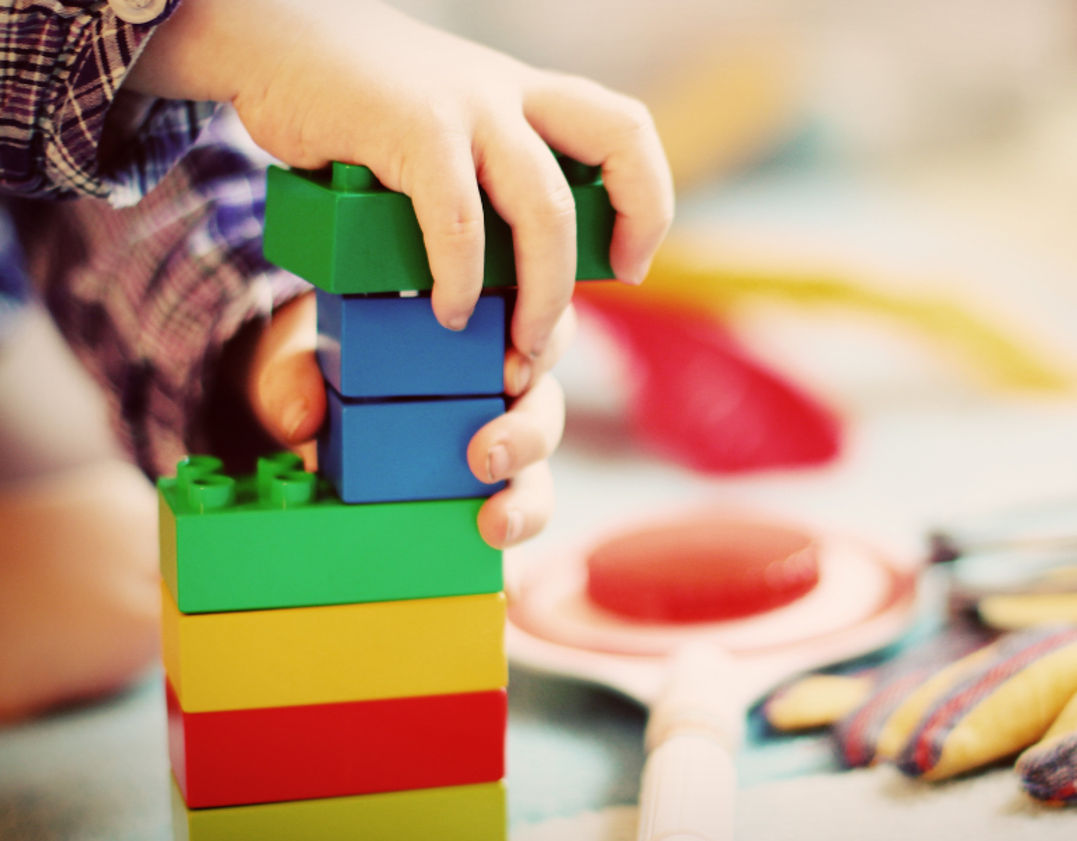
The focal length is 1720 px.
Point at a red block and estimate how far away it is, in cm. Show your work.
Pixel: (334, 749)
Endpoints: (171, 757), (502, 737)
Apparent size = sqrt((502 - 171)^2 + (757 - 737)^2) = 332 px
Physical size: about 6.3 cm
Depth = focal length * physical size / apparent size = 1720 * 6.3 / 332 = 32.6 cm
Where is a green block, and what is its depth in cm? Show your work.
Pixel: (390, 234)
Endpoints: (267, 229), (612, 234)
Apparent size = sqrt((612 - 267)^2 + (234 - 229)^2) = 345 px
Physical size: about 6.3 cm
Depth = focal length * physical size / apparent size = 1720 * 6.3 / 345 = 31.4 cm
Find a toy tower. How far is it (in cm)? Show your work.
Pixel: (355, 552)
Endpoints: (305, 838), (405, 199)
Apparent size = sqrt((405 - 305)^2 + (838 - 199)^2) = 647 px
Physical size: about 12.2 cm
Depth = focal length * physical size / apparent size = 1720 * 12.2 / 647 = 32.4 cm
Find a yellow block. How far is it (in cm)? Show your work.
Pixel: (334, 653)
Endpoints: (166, 662), (502, 642)
Apparent size = sqrt((502 - 166)^2 + (662 - 642)^2) = 337 px
Physical size: about 6.4 cm
Depth = focal length * physical size / apparent size = 1720 * 6.4 / 337 = 32.7 cm
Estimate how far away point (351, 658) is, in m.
0.326
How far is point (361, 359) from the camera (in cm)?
31.7
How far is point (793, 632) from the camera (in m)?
0.430
